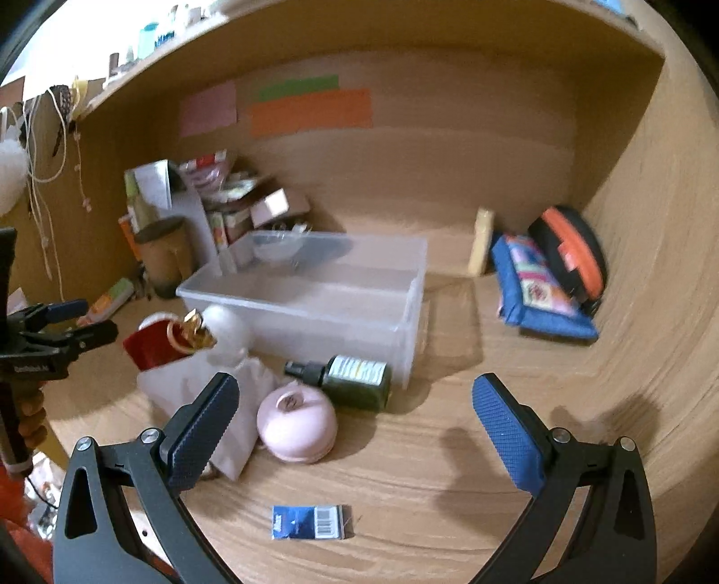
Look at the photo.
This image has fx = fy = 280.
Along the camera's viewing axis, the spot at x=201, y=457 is 6.5 centimetres out.
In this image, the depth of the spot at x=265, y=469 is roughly 17.8 centimetres.
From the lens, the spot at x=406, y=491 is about 16.2 centimetres away.
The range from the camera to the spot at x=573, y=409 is 19.1 centimetres.
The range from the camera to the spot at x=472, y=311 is 32.6 centimetres.
